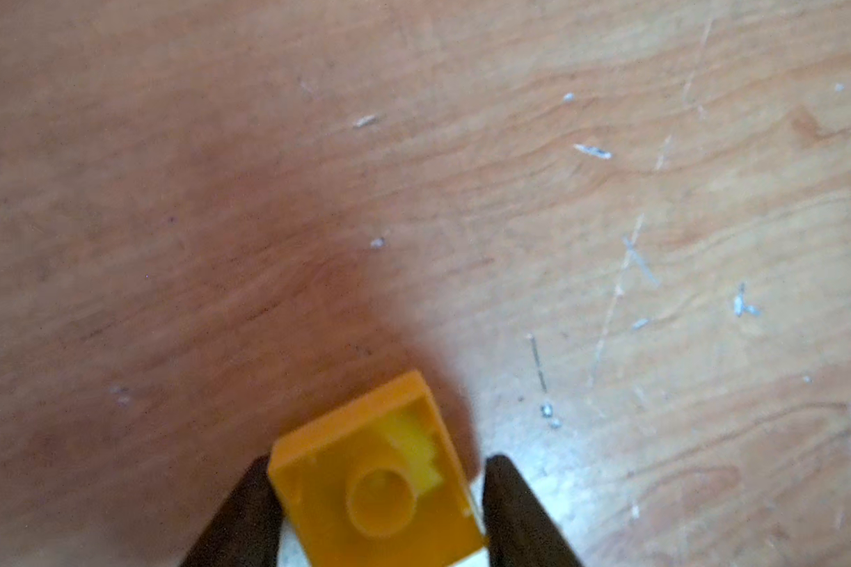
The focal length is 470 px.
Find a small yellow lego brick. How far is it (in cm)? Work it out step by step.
Position in the image: (365, 475)
Opposite edges: (297, 535), (458, 459)
Apparent span = √((458 - 297)² + (535 - 459)²) = 178 px
True span ≈ 3.2 cm
Distance from the camera = focal length × true span / apparent span = 470 × 3.2 / 178 = 8.4 cm
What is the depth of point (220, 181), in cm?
9.3
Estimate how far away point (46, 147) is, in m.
0.088
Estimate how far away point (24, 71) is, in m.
0.088
